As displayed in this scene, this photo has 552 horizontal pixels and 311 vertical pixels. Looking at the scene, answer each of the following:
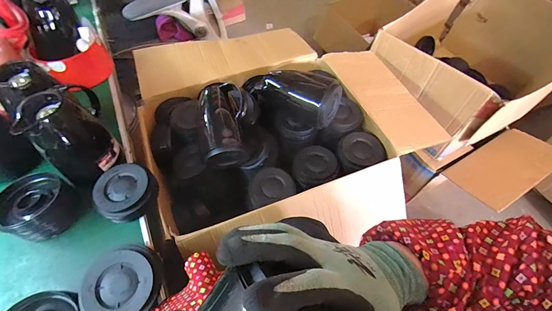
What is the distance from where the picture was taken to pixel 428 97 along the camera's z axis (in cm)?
100.4

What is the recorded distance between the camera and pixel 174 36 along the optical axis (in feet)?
4.364

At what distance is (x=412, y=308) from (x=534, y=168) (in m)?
1.353

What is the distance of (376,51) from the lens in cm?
107.7

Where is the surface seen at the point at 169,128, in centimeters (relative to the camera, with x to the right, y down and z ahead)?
(-30.2, -7.7, 80.4)

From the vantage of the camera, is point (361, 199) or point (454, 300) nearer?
point (454, 300)

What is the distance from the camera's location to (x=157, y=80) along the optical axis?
2.853 ft

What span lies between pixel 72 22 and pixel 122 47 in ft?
1.774

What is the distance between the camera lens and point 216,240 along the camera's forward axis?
2.064 ft

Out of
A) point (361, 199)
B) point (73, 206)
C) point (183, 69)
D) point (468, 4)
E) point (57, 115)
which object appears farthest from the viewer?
point (468, 4)

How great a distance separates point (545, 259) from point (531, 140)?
120.4cm

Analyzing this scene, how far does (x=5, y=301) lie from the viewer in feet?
1.678

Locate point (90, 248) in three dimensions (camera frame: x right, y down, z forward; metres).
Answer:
(-0.375, 0.188, 0.576)

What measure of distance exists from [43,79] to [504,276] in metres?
0.825

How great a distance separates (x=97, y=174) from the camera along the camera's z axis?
0.608 m

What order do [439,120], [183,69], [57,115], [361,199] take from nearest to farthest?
[57,115]
[361,199]
[183,69]
[439,120]

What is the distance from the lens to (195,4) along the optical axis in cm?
124.5

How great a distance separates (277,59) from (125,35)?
76.4 cm

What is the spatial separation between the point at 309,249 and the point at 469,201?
1461 mm

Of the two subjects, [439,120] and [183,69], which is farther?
[439,120]

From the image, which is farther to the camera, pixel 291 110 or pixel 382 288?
pixel 291 110

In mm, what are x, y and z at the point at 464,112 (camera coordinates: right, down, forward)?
(627, -143, 945)

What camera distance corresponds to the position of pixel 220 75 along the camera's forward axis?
2.953 feet
